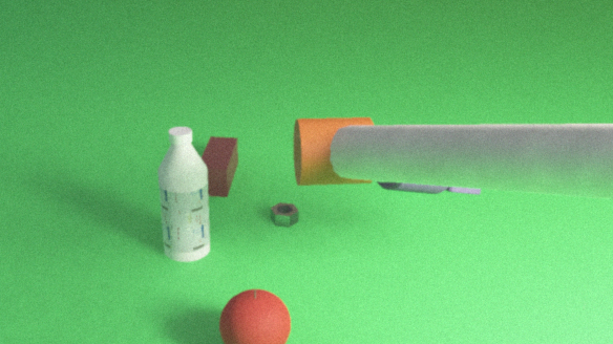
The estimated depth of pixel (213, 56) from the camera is 177.6 cm.
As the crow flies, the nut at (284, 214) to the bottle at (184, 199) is 18.6 cm.
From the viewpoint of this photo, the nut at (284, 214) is 101.5 cm away.
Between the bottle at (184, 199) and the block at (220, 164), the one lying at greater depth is the block.
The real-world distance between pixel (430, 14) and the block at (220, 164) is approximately 140.3 cm.
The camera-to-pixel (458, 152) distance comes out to 52.1 cm.
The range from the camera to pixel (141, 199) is 107.9 cm.
